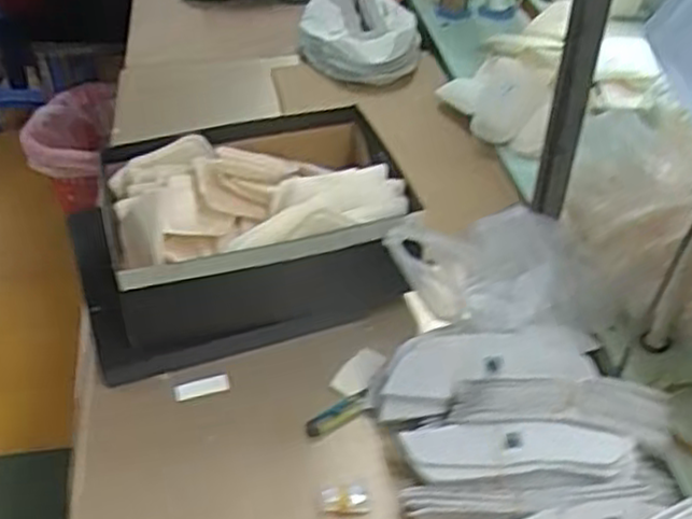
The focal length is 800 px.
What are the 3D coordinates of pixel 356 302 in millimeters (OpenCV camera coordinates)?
(12, 47, 887)

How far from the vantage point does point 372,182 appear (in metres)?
0.87

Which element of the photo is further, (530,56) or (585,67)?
(530,56)

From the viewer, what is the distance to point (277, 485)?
770 mm

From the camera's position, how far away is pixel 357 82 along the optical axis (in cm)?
130.1

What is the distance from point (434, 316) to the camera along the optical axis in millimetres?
903

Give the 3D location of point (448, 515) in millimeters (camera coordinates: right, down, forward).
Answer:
(89, 222, 690)

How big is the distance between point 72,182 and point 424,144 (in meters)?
1.02

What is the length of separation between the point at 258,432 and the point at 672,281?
43.7 cm

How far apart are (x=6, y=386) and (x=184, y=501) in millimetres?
1211

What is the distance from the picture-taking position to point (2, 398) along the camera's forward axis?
6.012 ft

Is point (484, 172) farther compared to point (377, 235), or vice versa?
point (484, 172)

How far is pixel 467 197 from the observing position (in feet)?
3.82

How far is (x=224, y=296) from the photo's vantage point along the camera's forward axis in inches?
32.92

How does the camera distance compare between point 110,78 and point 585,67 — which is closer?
point 585,67

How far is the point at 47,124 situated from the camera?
2073 millimetres

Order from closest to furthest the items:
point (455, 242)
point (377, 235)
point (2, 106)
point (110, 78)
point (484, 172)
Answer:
point (377, 235), point (455, 242), point (484, 172), point (110, 78), point (2, 106)

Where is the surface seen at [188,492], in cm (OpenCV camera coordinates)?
(-15.8, 23.3, 78.9)

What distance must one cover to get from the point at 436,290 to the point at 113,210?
0.37 metres

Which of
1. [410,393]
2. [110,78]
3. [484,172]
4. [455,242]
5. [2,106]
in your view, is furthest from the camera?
[2,106]

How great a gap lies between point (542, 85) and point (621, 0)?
1.514 feet

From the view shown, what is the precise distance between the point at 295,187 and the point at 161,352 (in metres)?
0.23

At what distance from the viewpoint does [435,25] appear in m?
1.45
